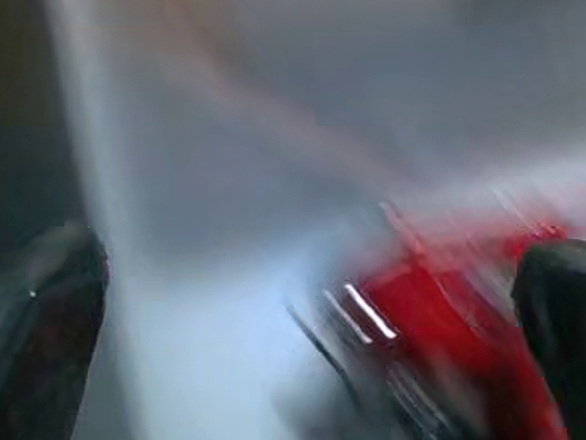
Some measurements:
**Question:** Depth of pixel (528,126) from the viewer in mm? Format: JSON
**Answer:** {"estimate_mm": 805}

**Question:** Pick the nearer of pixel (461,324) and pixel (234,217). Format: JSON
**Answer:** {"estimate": "pixel (461,324)"}

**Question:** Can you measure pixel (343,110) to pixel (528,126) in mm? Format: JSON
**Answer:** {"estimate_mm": 232}

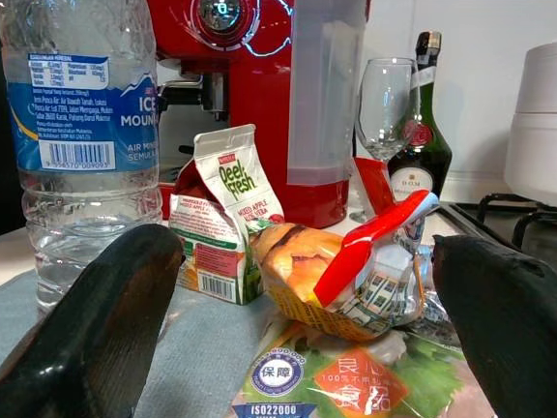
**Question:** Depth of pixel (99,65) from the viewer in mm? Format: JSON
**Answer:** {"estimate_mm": 147}

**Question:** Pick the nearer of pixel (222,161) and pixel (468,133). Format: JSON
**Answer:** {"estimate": "pixel (222,161)"}

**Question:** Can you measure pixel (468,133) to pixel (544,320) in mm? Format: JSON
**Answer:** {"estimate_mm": 580}

